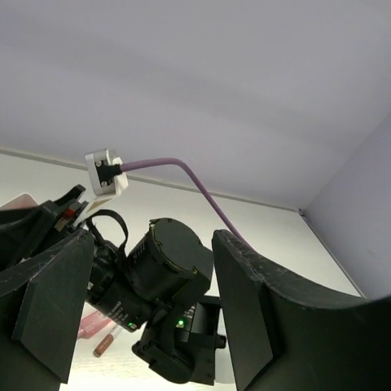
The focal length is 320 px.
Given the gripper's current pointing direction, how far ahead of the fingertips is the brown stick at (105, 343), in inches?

Approximately 1.8 inches

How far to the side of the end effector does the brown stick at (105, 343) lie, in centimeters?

7.8 centimeters to the left

